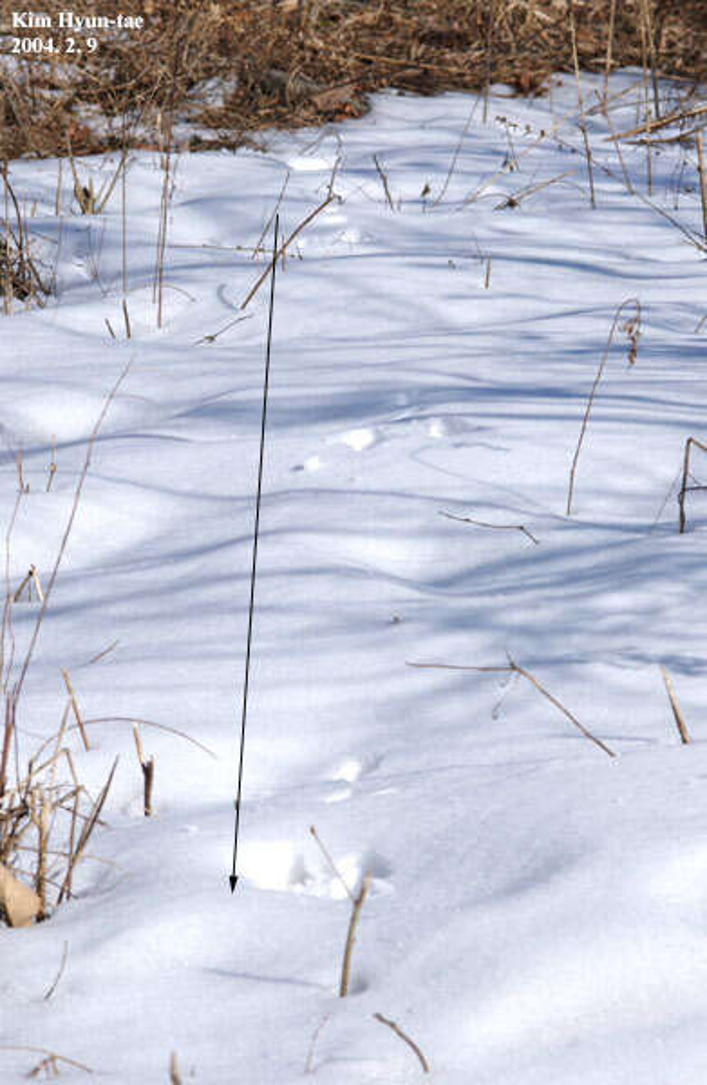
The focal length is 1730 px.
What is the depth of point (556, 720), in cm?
207.5
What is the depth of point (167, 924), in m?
1.70
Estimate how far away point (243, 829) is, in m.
1.88
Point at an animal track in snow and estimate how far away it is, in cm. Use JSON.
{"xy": [311, 870], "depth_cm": 183.3}
